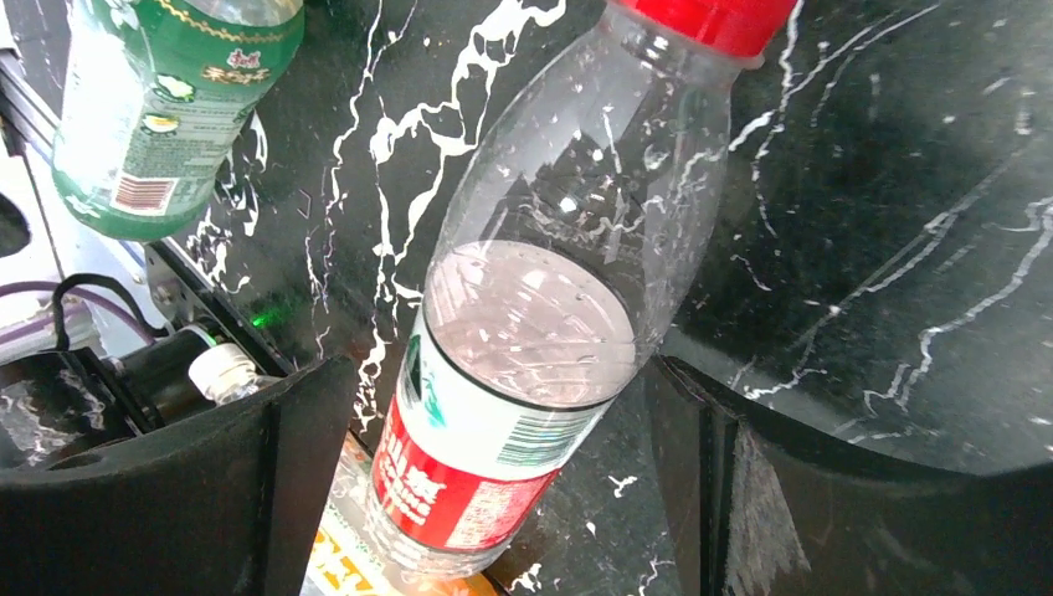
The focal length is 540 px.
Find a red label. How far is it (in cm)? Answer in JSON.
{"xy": [458, 509], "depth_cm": 16.2}
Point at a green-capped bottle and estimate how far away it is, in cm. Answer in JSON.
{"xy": [176, 61], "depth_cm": 16.6}
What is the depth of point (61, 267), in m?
0.567
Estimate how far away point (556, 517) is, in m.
0.239
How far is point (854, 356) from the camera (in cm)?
13.8
